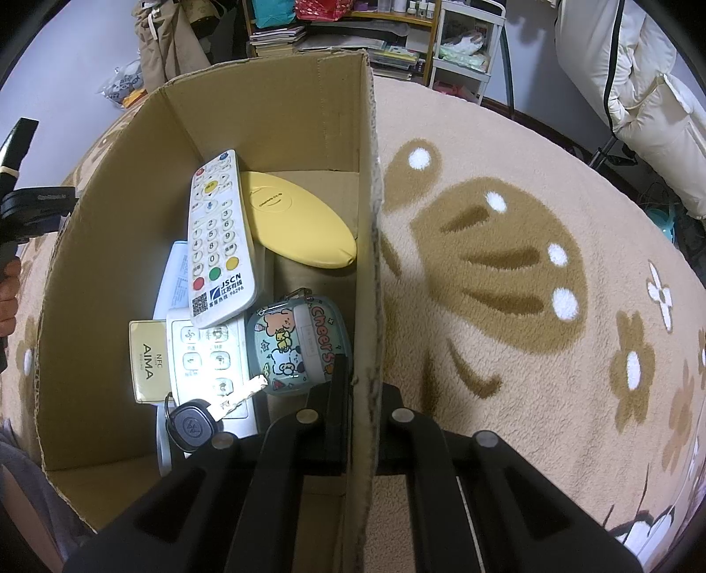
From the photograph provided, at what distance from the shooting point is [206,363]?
0.425ft

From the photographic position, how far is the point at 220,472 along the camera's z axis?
0.05m

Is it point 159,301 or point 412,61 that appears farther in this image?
point 412,61

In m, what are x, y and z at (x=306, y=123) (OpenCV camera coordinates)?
(-0.032, -0.121, 0.165)

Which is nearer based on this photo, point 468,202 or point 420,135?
point 468,202

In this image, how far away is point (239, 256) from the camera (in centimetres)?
13.7

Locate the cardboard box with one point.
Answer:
[369, 265]

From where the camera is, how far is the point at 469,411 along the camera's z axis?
151mm

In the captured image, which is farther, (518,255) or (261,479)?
(518,255)

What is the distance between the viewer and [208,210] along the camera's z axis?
0.15 metres

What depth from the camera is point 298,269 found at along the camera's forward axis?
183 mm

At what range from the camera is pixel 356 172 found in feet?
0.70

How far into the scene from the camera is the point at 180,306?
0.15m

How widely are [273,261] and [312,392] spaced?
0.363 feet

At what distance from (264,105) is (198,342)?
158mm

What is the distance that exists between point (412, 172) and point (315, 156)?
8.6 centimetres

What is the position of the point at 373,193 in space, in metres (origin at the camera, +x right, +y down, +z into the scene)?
(0.006, -0.028, 0.073)

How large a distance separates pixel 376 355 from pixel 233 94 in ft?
0.60
